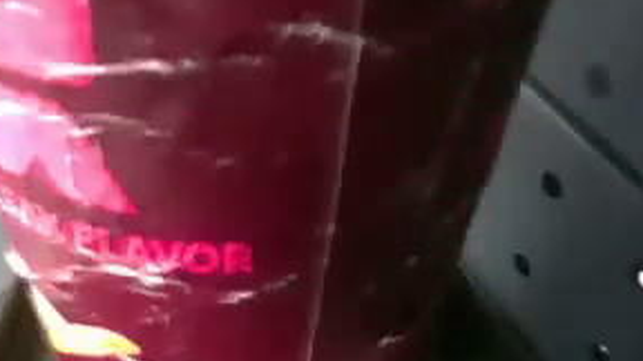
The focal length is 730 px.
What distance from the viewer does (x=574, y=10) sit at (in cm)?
12.9

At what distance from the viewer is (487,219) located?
17.2 cm

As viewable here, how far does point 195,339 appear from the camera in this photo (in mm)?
65

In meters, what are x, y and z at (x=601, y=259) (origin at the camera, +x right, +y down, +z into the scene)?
(0.049, 0.015, 0.142)

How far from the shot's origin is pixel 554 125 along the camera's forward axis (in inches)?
5.59

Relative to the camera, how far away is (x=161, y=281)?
2.35 inches

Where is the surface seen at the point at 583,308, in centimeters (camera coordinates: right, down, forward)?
(4.9, 2.5, 15.0)

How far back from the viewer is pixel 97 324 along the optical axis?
65 mm

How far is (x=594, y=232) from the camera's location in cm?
14.2

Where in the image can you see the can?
(226, 121)

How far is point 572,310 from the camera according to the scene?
0.15 metres
